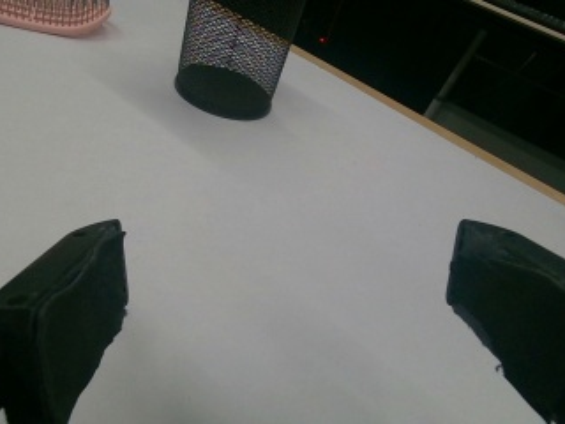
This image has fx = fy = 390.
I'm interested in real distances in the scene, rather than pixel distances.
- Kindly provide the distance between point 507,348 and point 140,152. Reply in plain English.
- roughly 207 mm
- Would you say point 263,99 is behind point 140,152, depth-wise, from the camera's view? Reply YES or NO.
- YES
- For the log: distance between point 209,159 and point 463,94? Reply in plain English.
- 1594 mm
